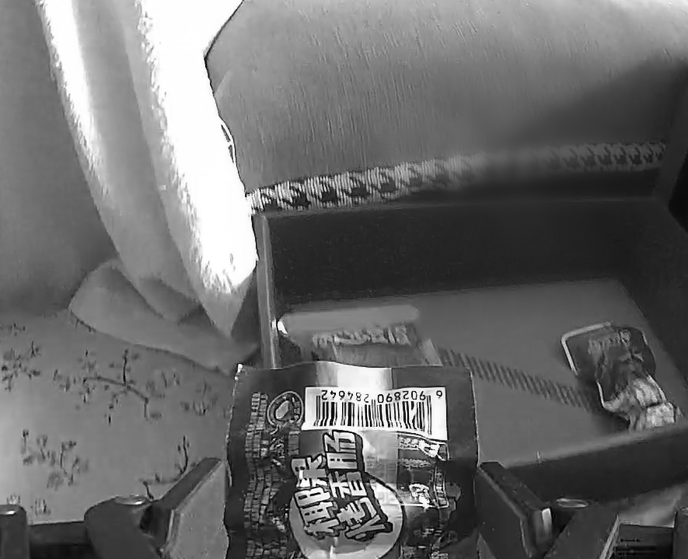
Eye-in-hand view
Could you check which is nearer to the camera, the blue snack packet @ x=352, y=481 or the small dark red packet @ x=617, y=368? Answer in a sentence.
When the blue snack packet @ x=352, y=481 and the small dark red packet @ x=617, y=368 are compared by distance to the camera, the closer is the blue snack packet.
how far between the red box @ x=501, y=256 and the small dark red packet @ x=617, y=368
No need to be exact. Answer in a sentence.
As the crow flies, the red box @ x=501, y=256 to the small dark red packet @ x=617, y=368 is 11 centimeters.
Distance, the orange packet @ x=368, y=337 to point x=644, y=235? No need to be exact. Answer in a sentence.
The distance of the orange packet @ x=368, y=337 from point x=644, y=235 is about 22 centimeters.
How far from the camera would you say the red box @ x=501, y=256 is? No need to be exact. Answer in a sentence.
The z-distance from the camera to the red box @ x=501, y=256 is 38 centimeters.
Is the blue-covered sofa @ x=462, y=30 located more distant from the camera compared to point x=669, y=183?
no
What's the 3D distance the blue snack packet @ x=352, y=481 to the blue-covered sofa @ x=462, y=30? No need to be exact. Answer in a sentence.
The distance of the blue snack packet @ x=352, y=481 from the blue-covered sofa @ x=462, y=30 is about 29 centimeters.
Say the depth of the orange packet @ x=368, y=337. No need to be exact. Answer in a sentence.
The orange packet @ x=368, y=337 lies at roughly 32 centimeters from the camera.
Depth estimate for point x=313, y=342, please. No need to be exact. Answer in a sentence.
Relative to the camera, point x=313, y=342 sits at a depth of 32 centimeters.
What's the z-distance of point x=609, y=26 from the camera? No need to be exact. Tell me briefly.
The depth at point x=609, y=26 is 35 centimeters.
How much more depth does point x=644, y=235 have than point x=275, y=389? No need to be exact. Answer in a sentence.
Subtracting the depth of point x=275, y=389 from that of point x=644, y=235 gives 23 centimeters.
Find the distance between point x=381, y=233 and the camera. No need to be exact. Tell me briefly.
The distance between the lens and point x=381, y=233 is 35 centimeters.
